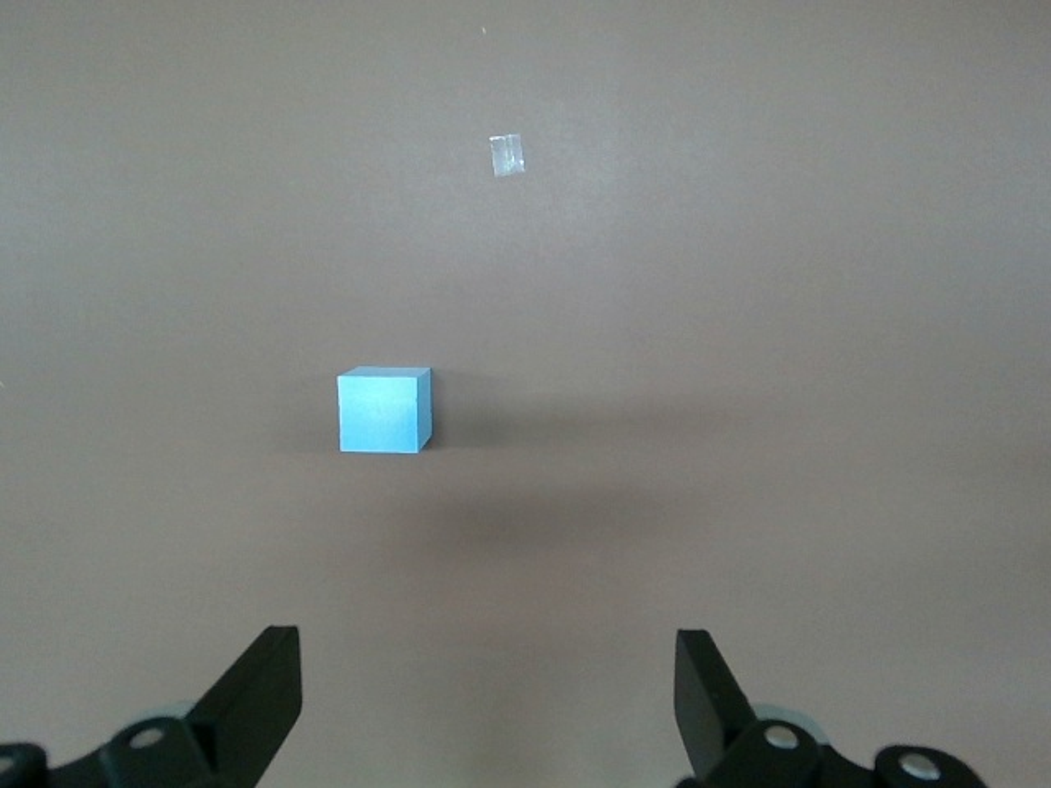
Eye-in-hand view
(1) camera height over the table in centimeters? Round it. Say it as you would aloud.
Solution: Fifty-two centimetres.
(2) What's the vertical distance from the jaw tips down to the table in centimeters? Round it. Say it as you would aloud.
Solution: Thirty-seven centimetres.
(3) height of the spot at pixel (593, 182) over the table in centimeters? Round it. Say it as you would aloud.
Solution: Zero centimetres.
